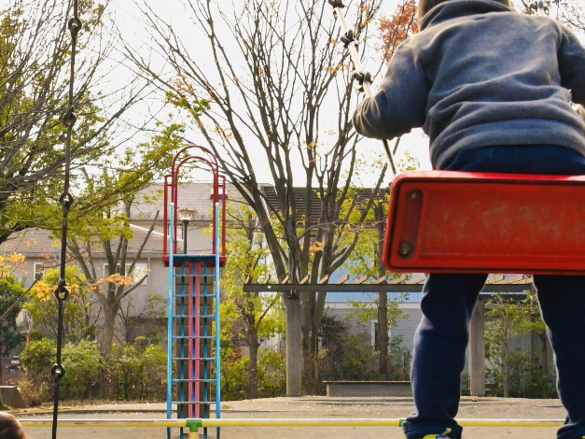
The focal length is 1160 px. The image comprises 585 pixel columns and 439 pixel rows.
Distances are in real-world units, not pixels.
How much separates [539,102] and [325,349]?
2889 centimetres

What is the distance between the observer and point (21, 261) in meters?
38.2

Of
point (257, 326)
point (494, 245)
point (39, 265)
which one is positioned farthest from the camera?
point (39, 265)

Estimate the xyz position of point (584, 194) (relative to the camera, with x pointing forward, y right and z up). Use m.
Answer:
(3.13, 0.76, 0.06)

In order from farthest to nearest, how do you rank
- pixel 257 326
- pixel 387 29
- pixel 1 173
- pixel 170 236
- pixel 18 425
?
pixel 257 326 → pixel 387 29 → pixel 1 173 → pixel 170 236 → pixel 18 425

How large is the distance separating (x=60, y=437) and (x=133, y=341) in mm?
20498

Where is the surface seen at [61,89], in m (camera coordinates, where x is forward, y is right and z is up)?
(19.13, -3.85, 2.17)

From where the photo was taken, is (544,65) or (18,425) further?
(18,425)

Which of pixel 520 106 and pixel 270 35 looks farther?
pixel 270 35

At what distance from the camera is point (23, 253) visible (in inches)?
1800

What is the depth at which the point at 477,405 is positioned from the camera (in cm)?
2214

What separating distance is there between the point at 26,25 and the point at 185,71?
5.70 meters

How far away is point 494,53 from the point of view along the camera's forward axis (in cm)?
332

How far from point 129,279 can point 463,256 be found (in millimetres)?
31931

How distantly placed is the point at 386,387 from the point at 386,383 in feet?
0.27

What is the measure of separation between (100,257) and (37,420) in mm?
28538

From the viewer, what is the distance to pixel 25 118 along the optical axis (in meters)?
18.7

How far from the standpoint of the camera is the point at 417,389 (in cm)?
338

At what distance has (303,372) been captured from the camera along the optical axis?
1074 inches

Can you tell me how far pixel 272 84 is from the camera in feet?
80.0

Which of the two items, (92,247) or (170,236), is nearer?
(170,236)

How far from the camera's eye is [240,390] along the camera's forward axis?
98.9 feet

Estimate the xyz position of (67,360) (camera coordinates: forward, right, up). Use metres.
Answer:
(26.94, -5.28, -3.30)
